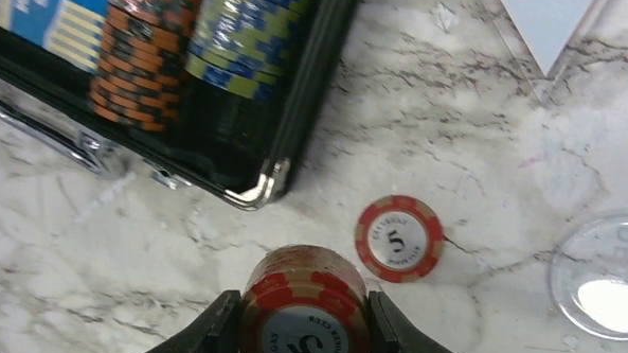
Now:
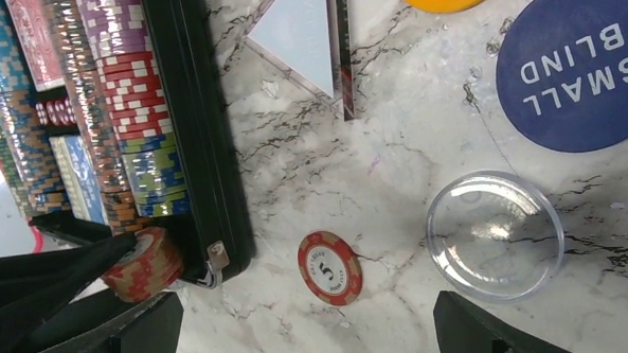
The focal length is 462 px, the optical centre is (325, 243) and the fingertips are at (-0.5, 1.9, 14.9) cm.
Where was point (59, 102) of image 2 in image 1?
out of view
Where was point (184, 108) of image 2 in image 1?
out of view
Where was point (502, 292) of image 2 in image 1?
[596, 326]
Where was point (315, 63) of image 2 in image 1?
[547, 27]
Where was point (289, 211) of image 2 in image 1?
[378, 159]
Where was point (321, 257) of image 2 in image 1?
[398, 224]
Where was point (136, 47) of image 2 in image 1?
out of view
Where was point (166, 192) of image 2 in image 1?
[260, 67]
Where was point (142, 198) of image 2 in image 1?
[221, 58]
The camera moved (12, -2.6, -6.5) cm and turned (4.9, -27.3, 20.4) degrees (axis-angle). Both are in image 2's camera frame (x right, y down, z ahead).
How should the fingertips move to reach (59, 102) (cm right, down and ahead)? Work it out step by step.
Match in image 1: out of view, so can't triangulate
Depth by eye ≈ 31.2 cm
Right of the camera ≈ -18.2 cm
Down from the camera ≈ -9.6 cm
From the fingertips = (right, down, depth) - fingertips = (-18.2, -9.6, 31.2) - (-0.5, 1.9, 14.9) = (-17.7, -11.5, 16.3) cm
Would closing now pinch that exact spot? no
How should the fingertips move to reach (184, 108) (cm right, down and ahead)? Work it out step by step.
Match in image 1: out of view, so can't triangulate
Depth by eye ≈ 22.0 cm
Right of the camera = (x - centre x) * depth / focal length = (184 - 325) * 22.0 / 462 = -6.7 cm
Down from the camera = (y - centre y) * depth / focal length = (108 - 243) * 22.0 / 462 = -6.4 cm
From the fingertips = (right, down, depth) - fingertips = (-6.7, -6.4, 22.0) - (-0.5, 1.9, 14.9) = (-6.2, -8.3, 7.1) cm
Would closing now pinch that exact spot? no
